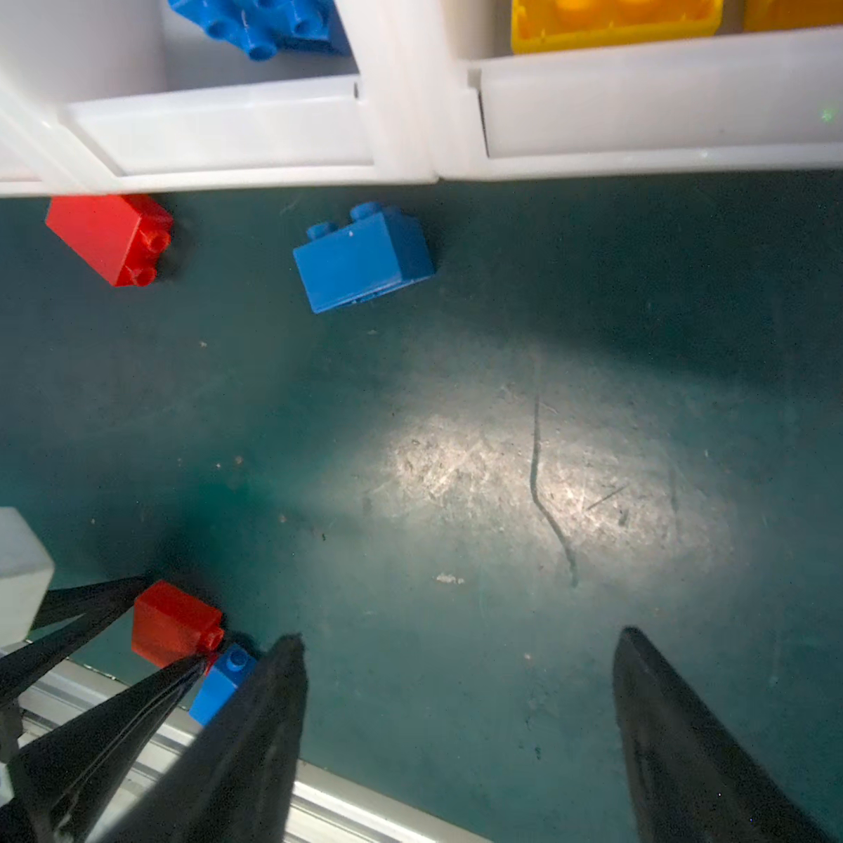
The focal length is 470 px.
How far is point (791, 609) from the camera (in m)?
0.161
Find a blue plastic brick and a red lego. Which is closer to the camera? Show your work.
Blue plastic brick: pixel (364, 258), depth ≈ 13.9 cm
Red lego: pixel (115, 230), depth ≈ 18.2 cm
Comparison: 13.9 < 18.2
Closer: blue plastic brick
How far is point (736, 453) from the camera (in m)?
0.154
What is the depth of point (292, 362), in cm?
19.1
